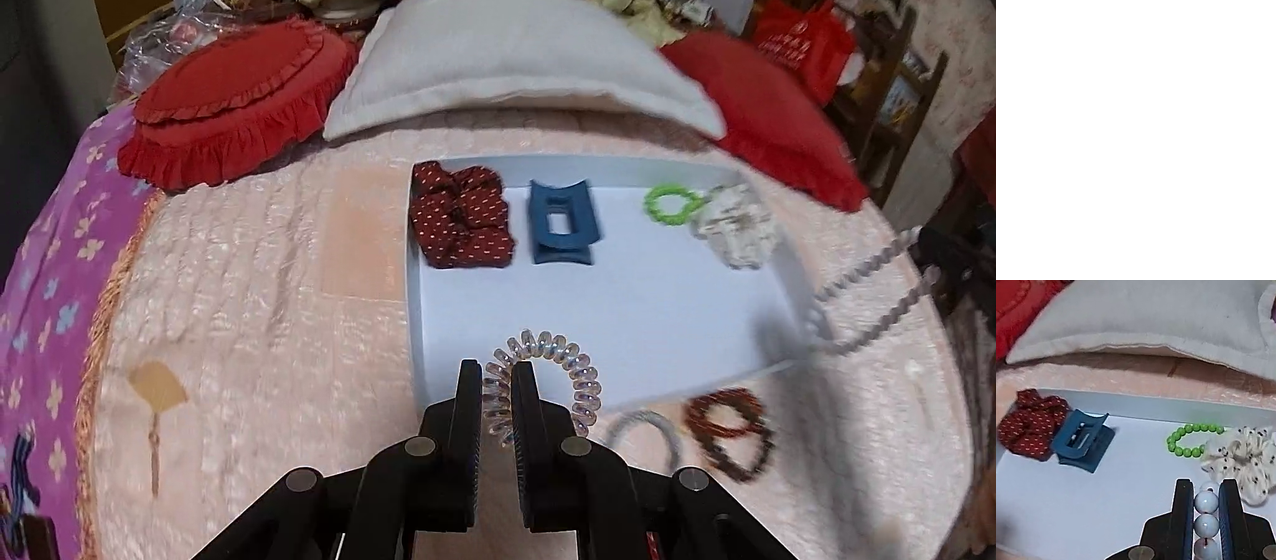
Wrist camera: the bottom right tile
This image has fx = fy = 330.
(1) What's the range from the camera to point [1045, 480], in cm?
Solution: 35.3 cm
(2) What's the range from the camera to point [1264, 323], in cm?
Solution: 41.0 cm
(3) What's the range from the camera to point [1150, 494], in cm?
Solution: 32.5 cm
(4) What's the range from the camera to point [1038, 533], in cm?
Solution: 30.8 cm
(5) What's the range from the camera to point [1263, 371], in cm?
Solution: 36.8 cm
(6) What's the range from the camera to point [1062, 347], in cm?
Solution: 47.6 cm
